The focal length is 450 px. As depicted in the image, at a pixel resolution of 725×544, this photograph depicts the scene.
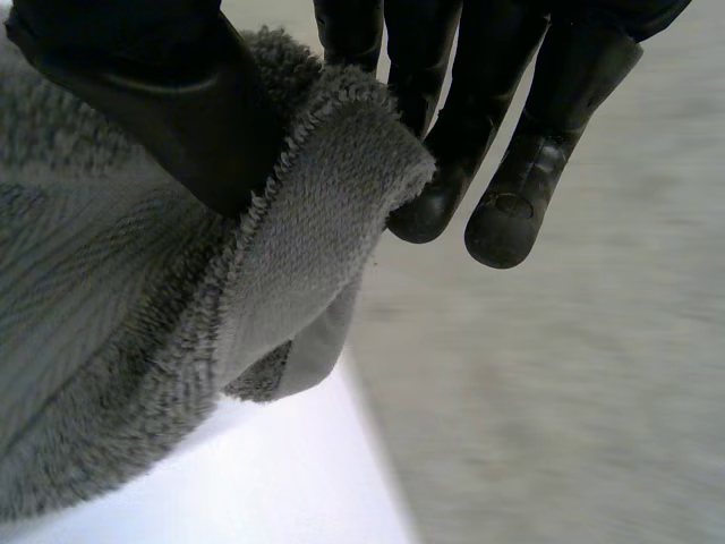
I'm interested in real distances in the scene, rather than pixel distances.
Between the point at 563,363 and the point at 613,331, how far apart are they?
0.198ft

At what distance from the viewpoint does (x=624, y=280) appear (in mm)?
462

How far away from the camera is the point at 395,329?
54.8cm

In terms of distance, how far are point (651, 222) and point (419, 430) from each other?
341mm

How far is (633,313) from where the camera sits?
45.8 centimetres

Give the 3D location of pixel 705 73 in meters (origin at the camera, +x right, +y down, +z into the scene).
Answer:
(0.344, -0.194, 0.439)

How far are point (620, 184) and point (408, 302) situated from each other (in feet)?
0.861

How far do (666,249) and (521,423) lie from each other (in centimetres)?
23.6

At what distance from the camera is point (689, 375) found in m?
0.440

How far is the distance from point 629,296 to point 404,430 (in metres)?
0.291

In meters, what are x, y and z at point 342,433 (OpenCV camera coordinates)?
(-0.017, 0.181, 0.489)

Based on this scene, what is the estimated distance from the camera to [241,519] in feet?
1.022

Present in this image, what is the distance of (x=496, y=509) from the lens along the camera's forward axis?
50.0cm

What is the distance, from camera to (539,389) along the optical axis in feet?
1.605

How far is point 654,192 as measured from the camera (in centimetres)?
45.4

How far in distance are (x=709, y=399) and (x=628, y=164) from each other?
0.247 meters

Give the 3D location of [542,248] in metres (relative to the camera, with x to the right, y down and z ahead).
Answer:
(0.203, -0.022, 0.492)

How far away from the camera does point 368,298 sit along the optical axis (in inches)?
22.12
